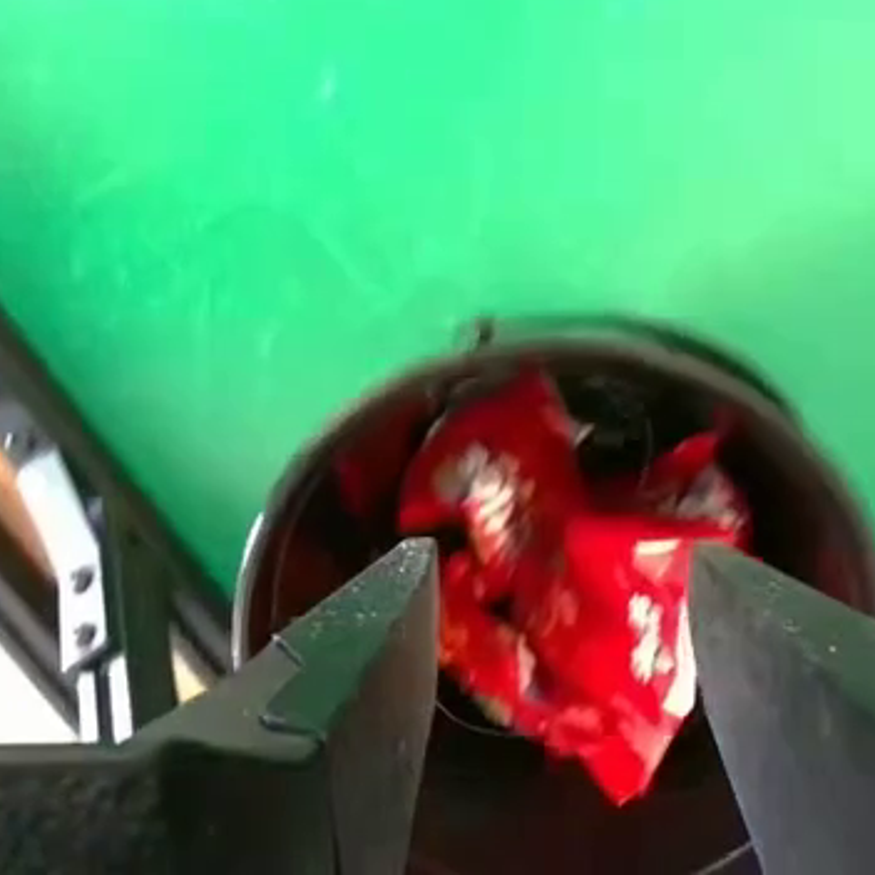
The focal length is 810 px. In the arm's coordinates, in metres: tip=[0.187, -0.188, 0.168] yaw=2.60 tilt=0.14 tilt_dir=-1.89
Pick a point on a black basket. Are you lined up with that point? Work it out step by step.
Black basket: at (311, 518)
Where the gripper would land: (539, 389)
Error right in the image: about -0.056 m
Error up in the image: about -0.019 m
Image right, in the arm's axes = (cos(yaw), sin(yaw)) = (cos(2.60), sin(2.60)) = (-0.857, 0.516)
Image up, in the arm's axes = (-sin(yaw), cos(yaw)) = (-0.516, -0.857)
Move = error right * image right + error up * image up = -0.056 * (-0.857, 0.516) + (-0.019) * (-0.516, -0.857) = (0.058, -0.013) m
Target = tip + move = (0.187, -0.188) + (0.058, -0.013) = (0.245, -0.201) m
Distance to move = sqrt(0.058^2 + (-0.013)^2) = 0.059 m
Lined up (within 0.02 m)? 0.059 >= 0.02, so no
